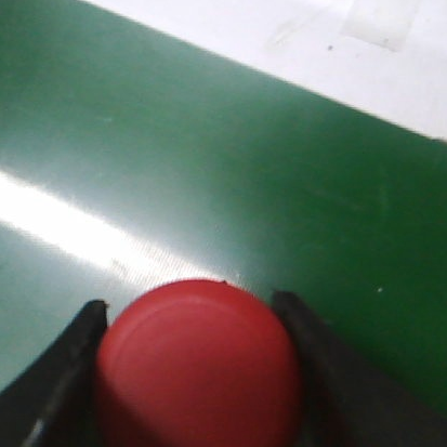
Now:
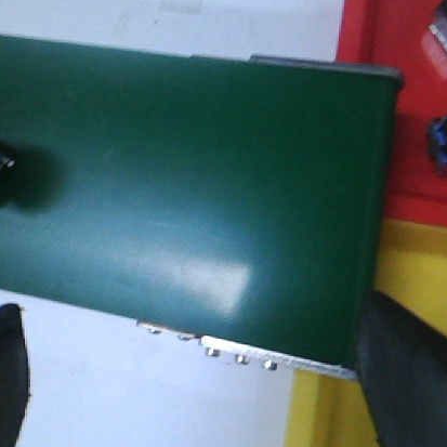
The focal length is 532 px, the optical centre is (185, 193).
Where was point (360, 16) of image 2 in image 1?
out of view
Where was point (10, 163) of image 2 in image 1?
hidden
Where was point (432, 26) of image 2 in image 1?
out of view
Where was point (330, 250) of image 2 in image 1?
out of view
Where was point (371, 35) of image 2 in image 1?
out of view
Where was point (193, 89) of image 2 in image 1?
[433, 200]
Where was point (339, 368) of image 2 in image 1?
out of view
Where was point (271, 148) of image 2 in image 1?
out of view
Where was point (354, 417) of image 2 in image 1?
out of view
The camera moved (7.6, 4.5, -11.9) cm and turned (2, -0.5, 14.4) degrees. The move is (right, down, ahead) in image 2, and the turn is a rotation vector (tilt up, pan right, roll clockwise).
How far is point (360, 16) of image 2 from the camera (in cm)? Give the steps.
Same point in image 1: out of view, so can't triangulate
Depth by eye ~ 32.4 cm
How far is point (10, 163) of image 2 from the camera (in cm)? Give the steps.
Same point in image 1: hidden, so can't triangulate
Depth by eye ~ 29.6 cm
